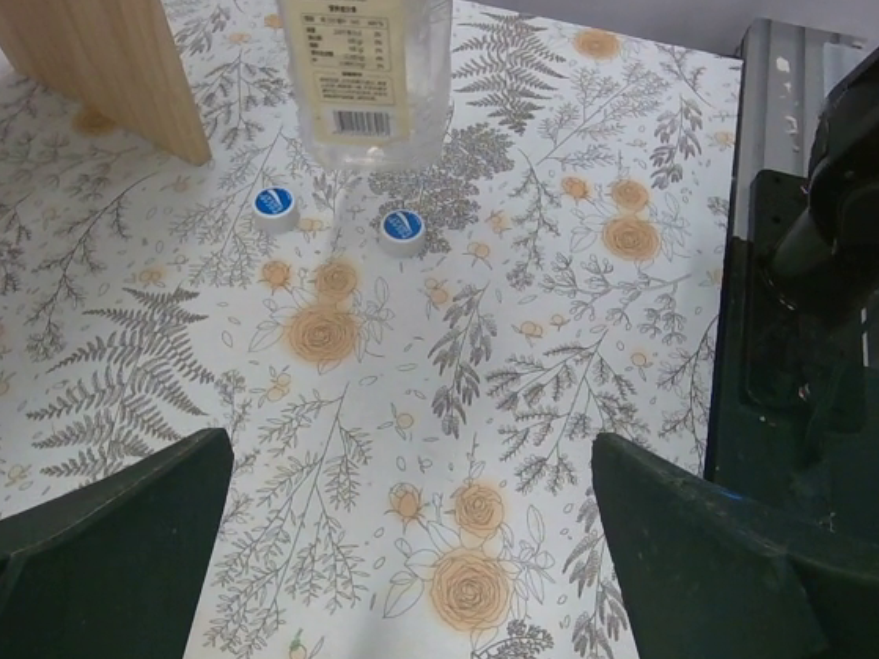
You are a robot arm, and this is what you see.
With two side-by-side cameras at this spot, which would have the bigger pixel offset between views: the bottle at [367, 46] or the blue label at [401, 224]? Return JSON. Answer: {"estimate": "the bottle"}
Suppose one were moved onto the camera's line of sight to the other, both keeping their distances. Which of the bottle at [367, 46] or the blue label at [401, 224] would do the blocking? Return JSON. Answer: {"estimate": "the bottle"}
